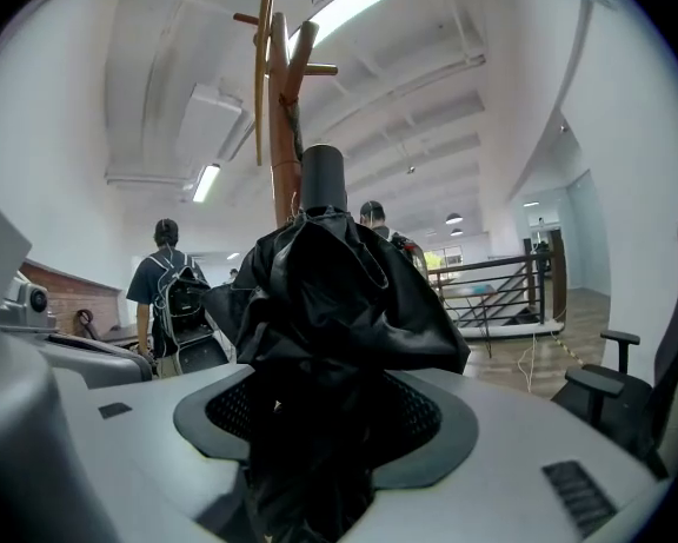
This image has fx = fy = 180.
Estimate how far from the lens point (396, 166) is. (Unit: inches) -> Its depth is about 136.5 in.
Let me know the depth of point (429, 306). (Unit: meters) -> That's 0.086 m.
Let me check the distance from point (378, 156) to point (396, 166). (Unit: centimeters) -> About 57.3 cm, straight-line.
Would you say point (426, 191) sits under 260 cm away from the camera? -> No.
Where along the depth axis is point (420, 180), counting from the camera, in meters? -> Maybe 3.893 m.
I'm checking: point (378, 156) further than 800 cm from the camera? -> No.
